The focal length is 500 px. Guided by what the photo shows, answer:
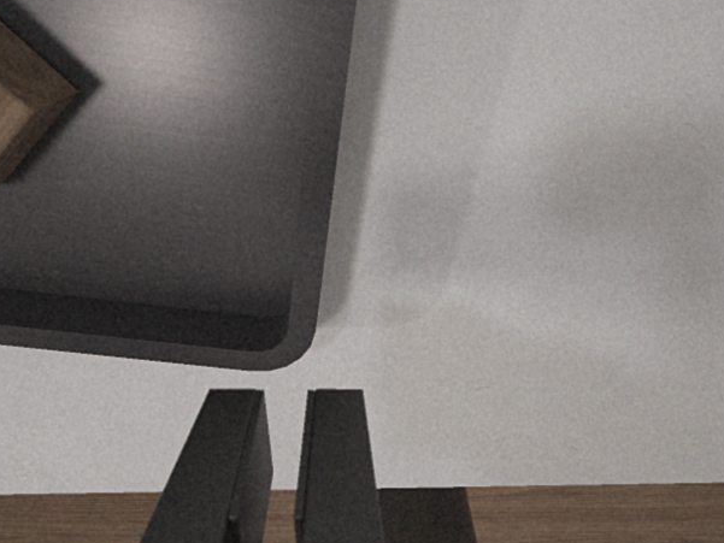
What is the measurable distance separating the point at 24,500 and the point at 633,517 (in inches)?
62.73

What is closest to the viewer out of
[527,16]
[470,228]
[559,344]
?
[527,16]

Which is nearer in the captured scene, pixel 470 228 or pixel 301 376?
pixel 470 228

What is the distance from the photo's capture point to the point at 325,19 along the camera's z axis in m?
0.092

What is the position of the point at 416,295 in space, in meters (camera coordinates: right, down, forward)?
(0.016, 0.007, 0.147)

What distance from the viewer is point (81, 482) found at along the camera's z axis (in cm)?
19.3

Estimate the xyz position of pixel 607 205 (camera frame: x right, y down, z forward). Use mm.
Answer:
(65, -17, 133)

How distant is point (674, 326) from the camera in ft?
0.505

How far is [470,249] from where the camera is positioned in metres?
0.139

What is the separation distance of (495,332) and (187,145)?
10.3 cm

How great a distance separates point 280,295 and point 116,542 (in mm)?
1596

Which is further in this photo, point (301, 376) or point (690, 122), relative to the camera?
point (301, 376)

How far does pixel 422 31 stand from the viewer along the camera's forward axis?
0.110 m

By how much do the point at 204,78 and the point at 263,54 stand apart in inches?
0.58

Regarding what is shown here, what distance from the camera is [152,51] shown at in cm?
10.9

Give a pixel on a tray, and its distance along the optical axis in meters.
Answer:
(169, 172), 0.124 meters

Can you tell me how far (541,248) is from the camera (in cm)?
13.9

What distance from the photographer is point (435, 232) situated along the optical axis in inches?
5.37
